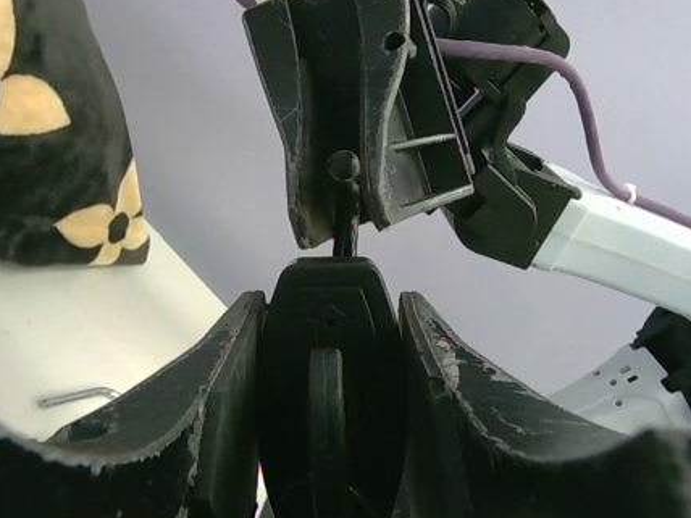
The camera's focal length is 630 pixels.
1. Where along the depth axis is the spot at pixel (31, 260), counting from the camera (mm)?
512 millimeters
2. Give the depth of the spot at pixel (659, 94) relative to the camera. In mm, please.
717 millimeters
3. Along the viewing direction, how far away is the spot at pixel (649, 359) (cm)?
48.3 centimeters
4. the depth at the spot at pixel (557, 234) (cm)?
37.6 centimeters
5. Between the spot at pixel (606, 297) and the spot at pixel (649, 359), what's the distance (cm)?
31.6 centimeters
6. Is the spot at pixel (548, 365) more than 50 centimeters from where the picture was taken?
yes
